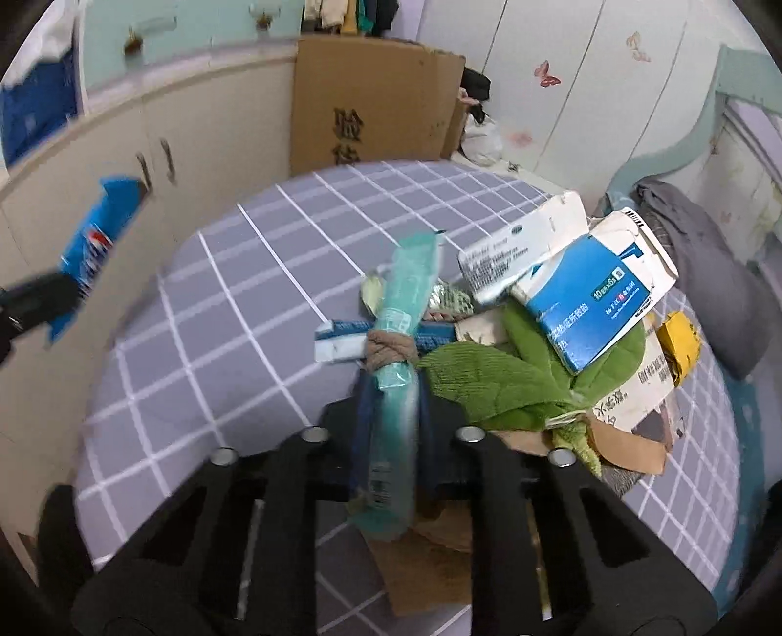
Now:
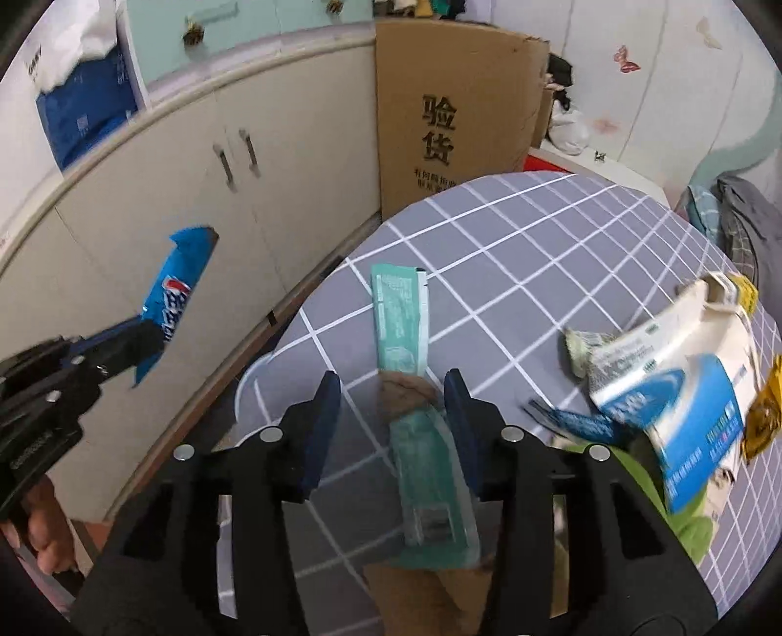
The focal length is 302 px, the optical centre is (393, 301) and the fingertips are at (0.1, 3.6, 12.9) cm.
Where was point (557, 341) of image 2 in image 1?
[359, 288]
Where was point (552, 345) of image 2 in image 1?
[356, 291]
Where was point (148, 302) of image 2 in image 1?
[67, 253]
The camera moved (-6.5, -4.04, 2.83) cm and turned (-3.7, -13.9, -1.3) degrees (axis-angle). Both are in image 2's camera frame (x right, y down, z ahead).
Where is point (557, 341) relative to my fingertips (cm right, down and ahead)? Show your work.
Match in image 1: (359, 288)
Lens distortion: too large to triangulate
Depth by eye ≈ 14.4 cm
Right of the camera ≈ 8.8 cm
Down from the camera ≈ 2.1 cm
From the fingertips = (right, down, depth) - fingertips = (8.8, 2.1, 14.4) - (0.1, 3.6, 12.9) = (8.7, -1.5, 1.5) cm
Between the fingers? no
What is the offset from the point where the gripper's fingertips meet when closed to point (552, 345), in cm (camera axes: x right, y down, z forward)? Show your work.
Match in image 1: (356, 291)
Lens distortion: too large to triangulate
Depth by eye ≈ 14.3 cm
Right of the camera ≈ 8.4 cm
Down from the camera ≈ 2.3 cm
From the fingertips = (right, down, depth) - fingertips = (8.4, 2.3, 14.3) - (0.1, 3.6, 12.9) = (8.3, -1.3, 1.4) cm
Between the fingers? no
